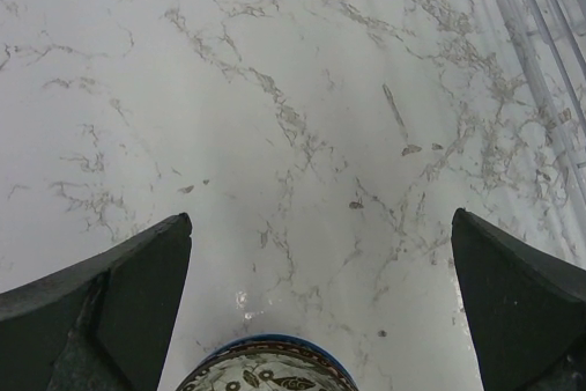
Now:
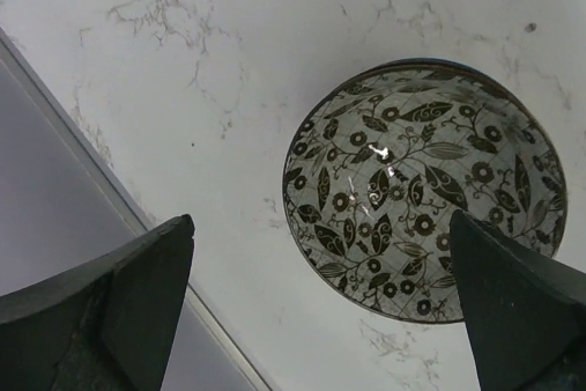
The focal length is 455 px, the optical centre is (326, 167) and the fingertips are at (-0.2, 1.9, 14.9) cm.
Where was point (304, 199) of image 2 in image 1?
out of view
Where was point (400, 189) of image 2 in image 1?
out of view
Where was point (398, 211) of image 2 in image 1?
out of view
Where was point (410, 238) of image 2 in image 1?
out of view
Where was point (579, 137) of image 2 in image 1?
out of view
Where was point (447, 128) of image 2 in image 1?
out of view
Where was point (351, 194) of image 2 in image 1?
out of view
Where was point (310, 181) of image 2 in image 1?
out of view
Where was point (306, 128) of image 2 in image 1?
[202, 374]
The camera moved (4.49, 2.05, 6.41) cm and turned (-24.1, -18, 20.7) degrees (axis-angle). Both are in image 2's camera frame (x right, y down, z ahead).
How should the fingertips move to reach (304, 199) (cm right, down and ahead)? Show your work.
Same point in image 1: out of view, so can't triangulate
Depth: about 21.4 cm
Right of the camera = (x - centre x) * depth / focal length = (304 - 326) * 21.4 / 455 = -1.0 cm
Down from the camera = (y - centre y) * depth / focal length = (199 - 167) * 21.4 / 455 = 1.5 cm
From the fingertips = (right, down, depth) - fingertips = (-1.0, 1.5, 21.4) - (-0.2, 1.9, 14.9) = (-0.8, -0.4, 6.5) cm
Between the fingers? no
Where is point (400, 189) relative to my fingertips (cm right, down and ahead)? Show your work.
Same point in image 1: out of view, so can't triangulate
Depth: about 23.8 cm
Right of the camera = (x - centre x) * depth / focal length = (400 - 326) * 23.8 / 455 = 3.9 cm
Down from the camera = (y - centre y) * depth / focal length = (189 - 167) * 23.8 / 455 = 1.2 cm
From the fingertips = (right, down, depth) - fingertips = (3.9, 1.2, 23.8) - (-0.2, 1.9, 14.9) = (4.1, -0.7, 8.9) cm
Between the fingers? no
